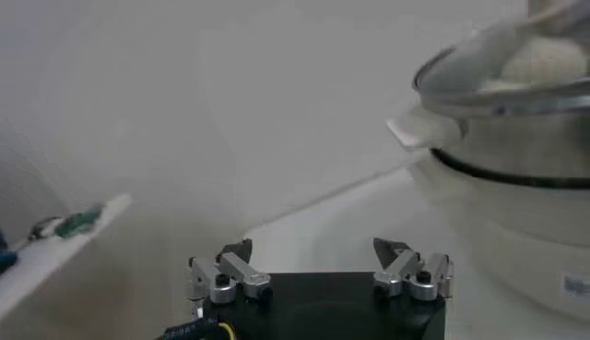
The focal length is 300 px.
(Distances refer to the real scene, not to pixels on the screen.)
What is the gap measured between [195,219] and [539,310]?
2.019 ft

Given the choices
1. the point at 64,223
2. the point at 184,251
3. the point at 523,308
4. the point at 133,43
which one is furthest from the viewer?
the point at 184,251

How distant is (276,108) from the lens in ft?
1.944

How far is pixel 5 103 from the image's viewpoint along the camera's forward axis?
60.6cm

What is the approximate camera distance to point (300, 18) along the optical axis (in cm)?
53.2

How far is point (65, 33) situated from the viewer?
21.83 inches

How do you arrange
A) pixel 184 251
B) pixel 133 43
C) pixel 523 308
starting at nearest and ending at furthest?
1. pixel 523 308
2. pixel 133 43
3. pixel 184 251

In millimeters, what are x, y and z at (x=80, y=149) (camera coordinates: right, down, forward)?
(-461, -50, 636)

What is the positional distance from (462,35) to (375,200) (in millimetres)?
332

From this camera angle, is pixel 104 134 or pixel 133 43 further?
pixel 104 134

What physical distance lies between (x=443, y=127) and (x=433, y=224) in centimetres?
23.5

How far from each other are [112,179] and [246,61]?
39.6 centimetres

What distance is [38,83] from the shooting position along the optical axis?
1.936 feet

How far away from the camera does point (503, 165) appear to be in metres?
0.224

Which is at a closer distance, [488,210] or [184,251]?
[488,210]

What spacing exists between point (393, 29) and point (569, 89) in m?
0.418

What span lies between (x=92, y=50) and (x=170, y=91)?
0.156 metres

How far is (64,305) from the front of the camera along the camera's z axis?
2.615 ft

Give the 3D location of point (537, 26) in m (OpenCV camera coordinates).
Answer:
(0.285, -0.174, 0.356)

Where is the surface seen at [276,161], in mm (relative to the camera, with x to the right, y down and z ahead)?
(-46, -24, 633)

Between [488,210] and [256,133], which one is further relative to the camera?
[256,133]

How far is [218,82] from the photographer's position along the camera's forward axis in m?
0.577

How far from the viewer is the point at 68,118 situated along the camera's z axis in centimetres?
61.4
